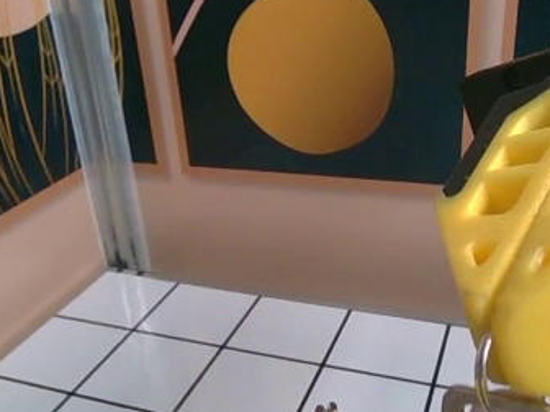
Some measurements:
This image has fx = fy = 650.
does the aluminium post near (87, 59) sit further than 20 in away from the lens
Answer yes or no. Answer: yes
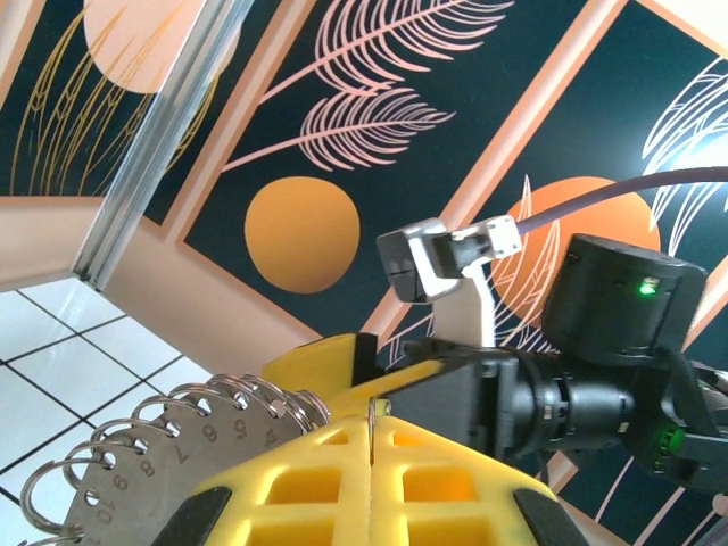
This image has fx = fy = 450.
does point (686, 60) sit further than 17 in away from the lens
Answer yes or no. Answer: yes
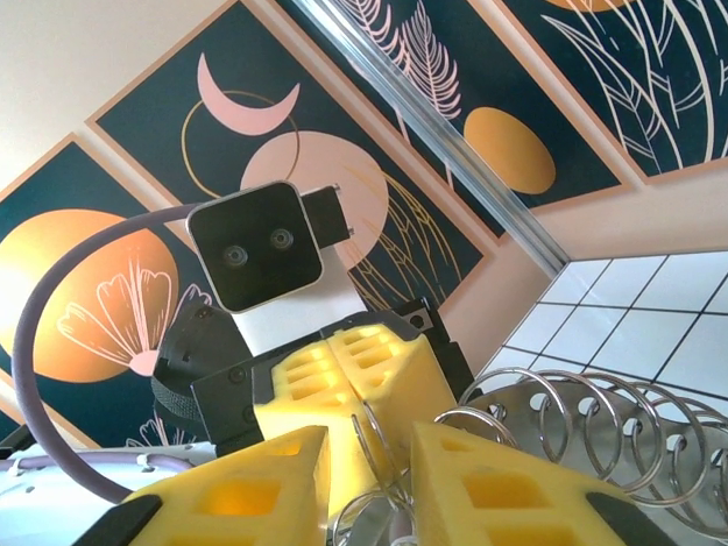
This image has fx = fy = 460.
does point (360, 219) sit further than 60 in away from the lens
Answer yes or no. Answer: no
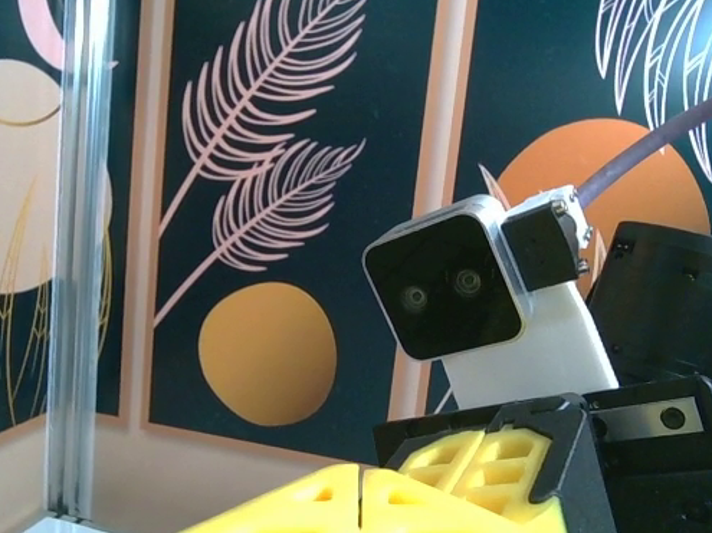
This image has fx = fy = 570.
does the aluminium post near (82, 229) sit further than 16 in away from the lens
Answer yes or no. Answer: yes
